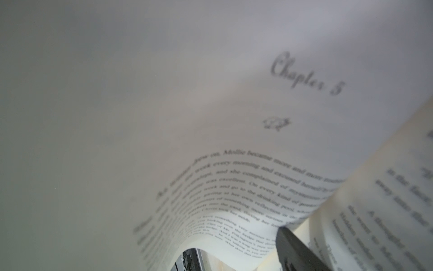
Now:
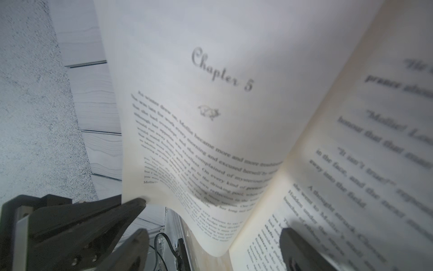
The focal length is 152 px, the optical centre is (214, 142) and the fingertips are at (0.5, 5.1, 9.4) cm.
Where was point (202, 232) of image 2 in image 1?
[232, 249]
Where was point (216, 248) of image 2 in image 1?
[246, 264]
